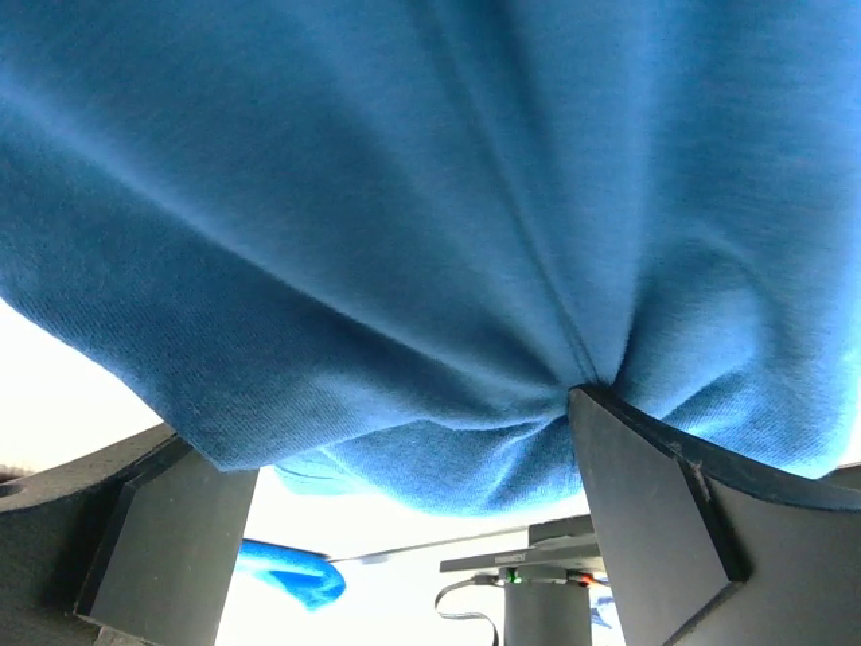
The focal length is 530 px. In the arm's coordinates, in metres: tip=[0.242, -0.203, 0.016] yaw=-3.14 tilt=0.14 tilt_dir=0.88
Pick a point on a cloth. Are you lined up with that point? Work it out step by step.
Cloth: at (351, 232)
Where the gripper would land: (419, 390)
Error right in the picture ~ -0.013 m
Error up in the picture ~ 0.060 m
Picture right, in the arm's axes = (cos(yaw), sin(yaw)) = (cos(-3.14), sin(-3.14)) = (-1.000, -0.002)
Picture up, in the arm's axes = (-sin(yaw), cos(yaw)) = (0.002, -1.000)
Move = error right * picture right + error up * picture up = -0.013 * (-1.000, -0.002) + 0.060 * (0.002, -1.000) = (0.013, -0.060) m
Target = tip + move = (0.242, -0.203) + (0.013, -0.060) = (0.255, -0.263) m
Length of the move = sqrt(0.013**2 + (-0.060)**2) = 0.061 m
Lined up (within 0.02 m)? 0.061 >= 0.02, so no
